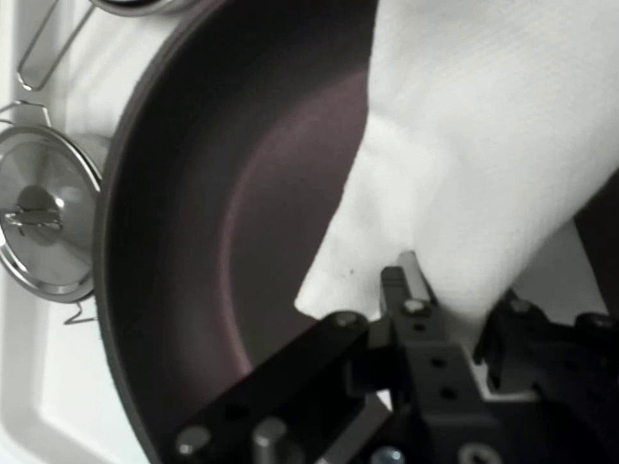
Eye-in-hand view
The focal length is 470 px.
- How far apart are pixel (192, 31) and the small lidded pot near (55, 258) in real space, point to point in mm?
- 161 mm
- The small lidded pot near (55, 258) is how far from the camera in mm?
- 286 mm
- please estimate depth for pixel (101, 128)
Give it in mm.
- 299 mm
- In terms of distance to the camera, which is greater: pixel (354, 343) or pixel (98, 294)?
- pixel (98, 294)
- Judging from the image, how far is pixel (126, 198) from pixel (1, 21) in mm?
- 146 mm
- How far away does pixel (192, 31) sit from the point where this was shot in mm?
- 204 mm
- Distance of pixel (1, 21) from the lens in mm?
- 291 mm
